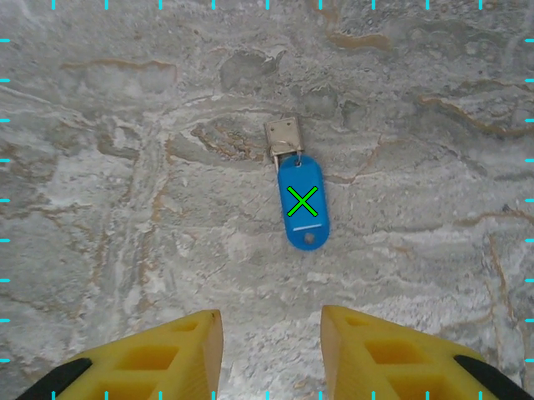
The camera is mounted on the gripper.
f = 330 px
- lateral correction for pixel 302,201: Right
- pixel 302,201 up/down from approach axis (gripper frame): Up 0.2 cm
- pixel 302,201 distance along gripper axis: 7.8 cm
